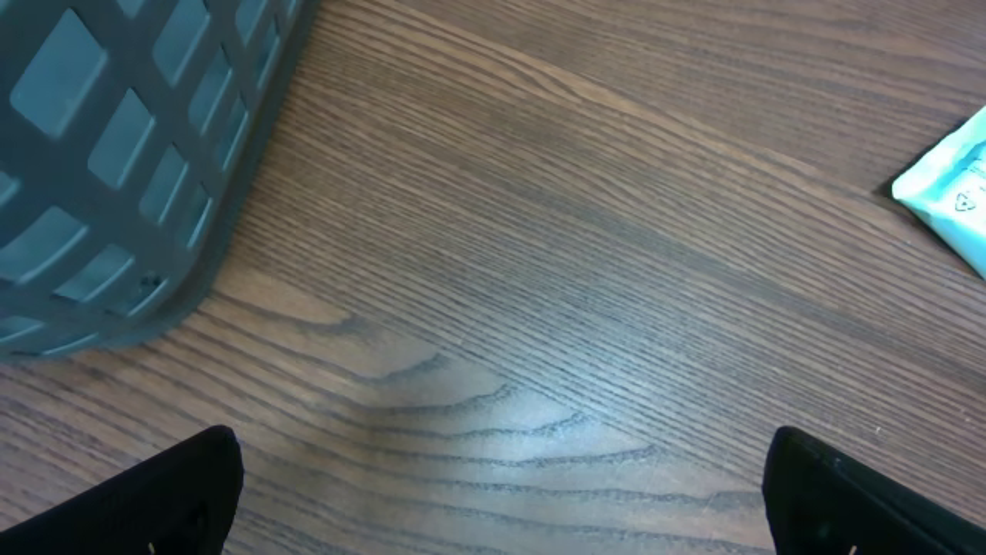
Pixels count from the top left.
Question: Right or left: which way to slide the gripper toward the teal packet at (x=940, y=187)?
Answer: right

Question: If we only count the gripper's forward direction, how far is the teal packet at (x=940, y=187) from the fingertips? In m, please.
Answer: 0.17 m

